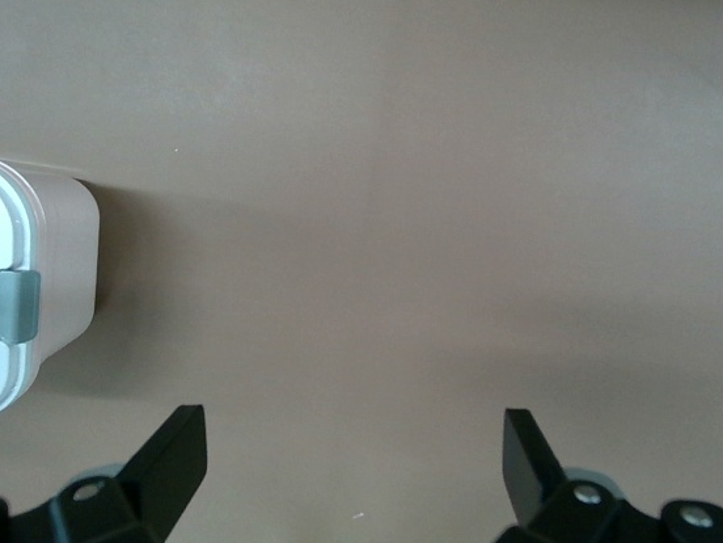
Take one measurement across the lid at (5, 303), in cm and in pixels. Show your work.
True size ≈ 22.1 cm
Opposite edges: (5, 165), (5, 405)
Size in pixels = 405 − 165 = 240 px
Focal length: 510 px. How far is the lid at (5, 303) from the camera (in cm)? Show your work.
Depth = focal length × true size ÷ size in pixels = 510 × 22.1 ÷ 240 = 47.0 cm
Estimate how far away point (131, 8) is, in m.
0.55
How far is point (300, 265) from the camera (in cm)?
59.2
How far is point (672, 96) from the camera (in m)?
0.56
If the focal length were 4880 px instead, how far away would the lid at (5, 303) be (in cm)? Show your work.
Depth = focal length × true size ÷ size in pixels = 4880 × 22.1 ÷ 240 = 449.4 cm
